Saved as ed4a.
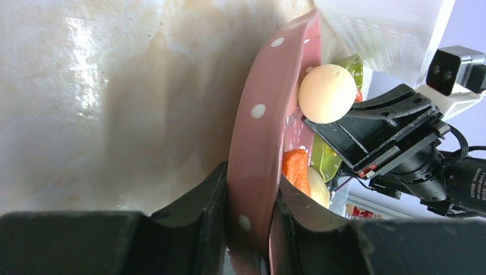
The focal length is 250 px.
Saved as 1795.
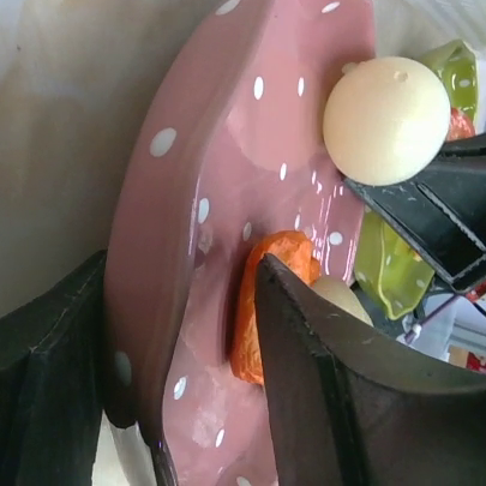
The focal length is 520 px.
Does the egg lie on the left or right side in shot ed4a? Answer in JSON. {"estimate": "right"}
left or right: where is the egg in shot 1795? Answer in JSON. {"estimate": "right"}
